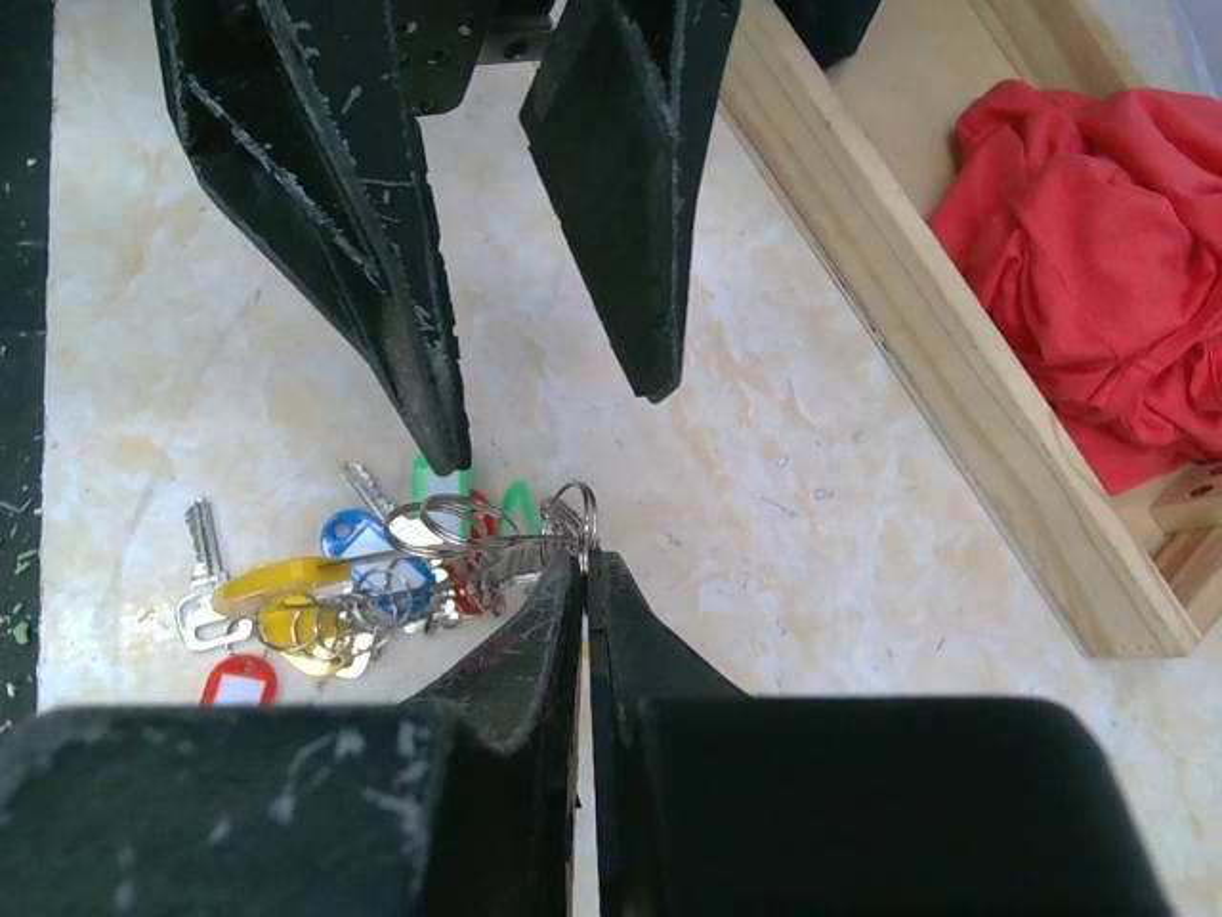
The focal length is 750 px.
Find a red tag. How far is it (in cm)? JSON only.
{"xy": [243, 679], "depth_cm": 25.7}
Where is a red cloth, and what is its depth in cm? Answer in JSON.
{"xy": [1079, 218], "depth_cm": 34.4}
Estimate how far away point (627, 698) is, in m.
0.076
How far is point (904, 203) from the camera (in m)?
0.343
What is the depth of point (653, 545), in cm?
31.9
